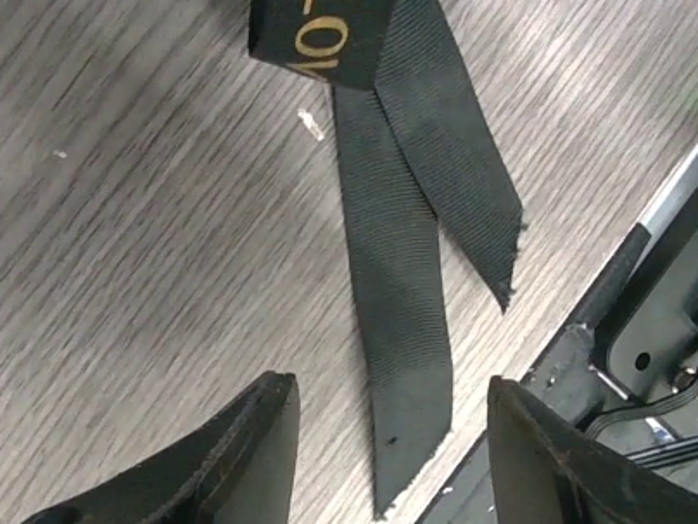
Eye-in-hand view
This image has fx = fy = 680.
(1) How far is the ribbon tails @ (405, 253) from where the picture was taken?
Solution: 0.178 m
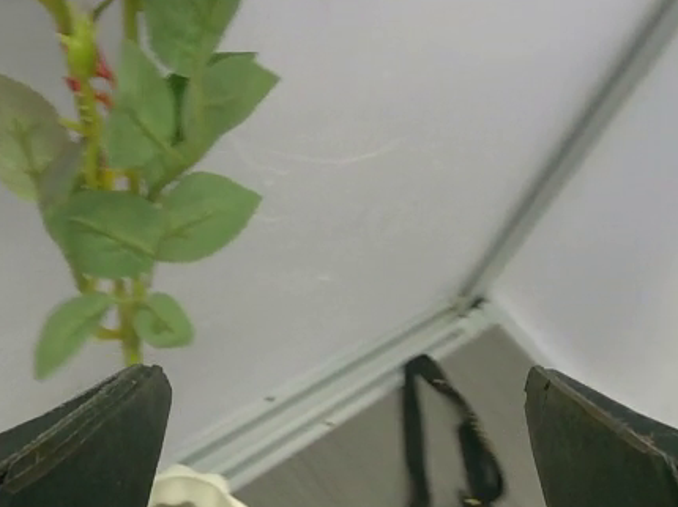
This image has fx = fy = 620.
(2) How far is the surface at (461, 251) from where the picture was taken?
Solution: 0.682 m
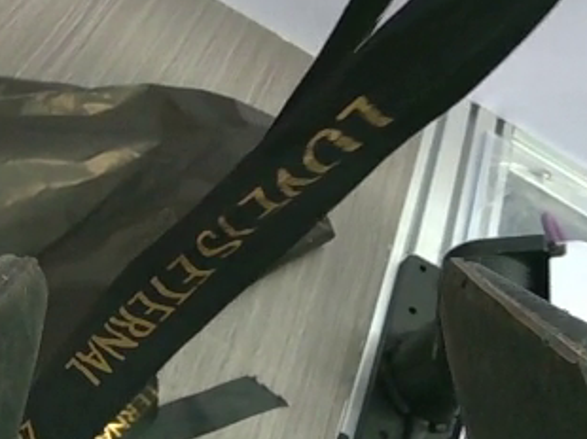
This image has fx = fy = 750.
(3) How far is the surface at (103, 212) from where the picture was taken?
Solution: 0.419 m
